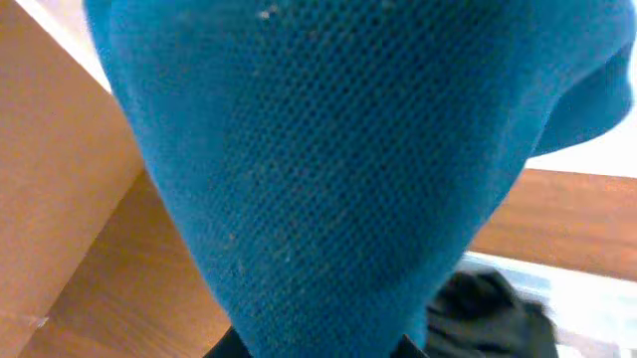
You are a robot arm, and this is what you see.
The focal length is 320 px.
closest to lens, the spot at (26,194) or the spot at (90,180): The spot at (26,194)
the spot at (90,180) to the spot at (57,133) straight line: 10 cm
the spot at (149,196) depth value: 68 cm
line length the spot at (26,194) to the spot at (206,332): 38 cm
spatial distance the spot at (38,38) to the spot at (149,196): 33 cm
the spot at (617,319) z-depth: 34 cm
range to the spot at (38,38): 53 cm
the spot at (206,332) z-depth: 49 cm
